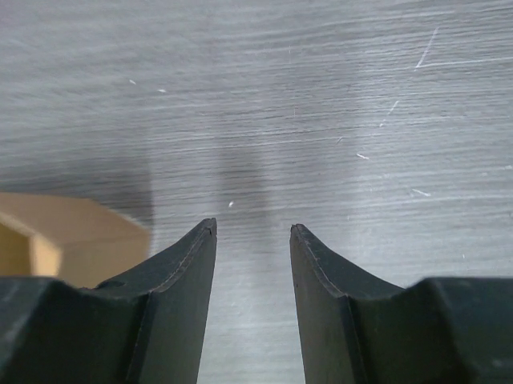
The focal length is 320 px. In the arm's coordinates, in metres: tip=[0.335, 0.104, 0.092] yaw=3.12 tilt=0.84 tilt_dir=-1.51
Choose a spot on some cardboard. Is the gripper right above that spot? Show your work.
Cardboard: pixel (74, 240)
Where the gripper would land: (262, 213)
Offset right in the image ≈ -0.092 m
Offset up in the image ≈ -0.008 m
Image right, in the arm's axes = (cos(yaw), sin(yaw)) = (cos(3.12), sin(3.12)) = (-1.000, 0.022)
Image up, in the arm's axes = (-sin(yaw), cos(yaw)) = (-0.022, -1.000)
Move = offset right * image right + offset up * image up = -0.092 * (-1.000, 0.022) + (-0.008) * (-0.022, -1.000) = (0.092, 0.006) m
Goal = tip + move = (0.335, 0.104) + (0.092, 0.006) = (0.427, 0.110) m
Length of the move = sqrt(0.092^2 + 0.006^2) = 0.092 m
Lined up (within 0.02 m)? 0.092 >= 0.02, so no
